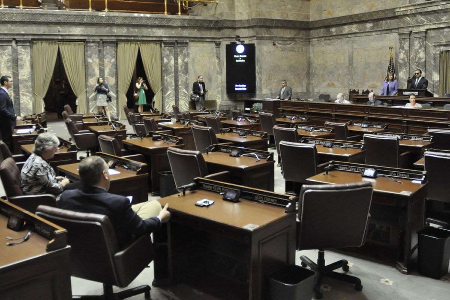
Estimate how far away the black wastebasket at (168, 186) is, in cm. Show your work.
Opposite edges: (168, 171), (168, 196)
Real span ~ 31.9 cm
Apparent span = 196 - 171 = 25 px
Focal length ~ 450 px
Distance = focal length * real span / apparent span = 450 * 31.9 / 25 = 574.2 cm
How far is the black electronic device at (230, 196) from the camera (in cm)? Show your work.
Opposite edges: (222, 196), (240, 196)
Real span ~ 12.7 cm
Apparent span = 240 - 222 = 18 px
Distance = focal length * real span / apparent span = 450 * 12.7 / 18 = 317.5 cm
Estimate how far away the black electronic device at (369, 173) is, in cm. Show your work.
Opposite edges: (362, 174), (376, 174)
Real span ~ 13.3 cm
Apparent span = 376 - 362 = 14 px
Distance = focal length * real span / apparent span = 450 * 13.3 / 14 = 427.5 cm
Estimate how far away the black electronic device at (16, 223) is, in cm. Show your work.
Opposite edges: (8, 218), (24, 224)
Real span ~ 10.3 cm
Apparent span = sqrt((24 - 8)**2 + (224 - 218)**2) = 17 px
Distance = focal length * real span / apparent span = 450 * 10.3 / 17 = 272.6 cm
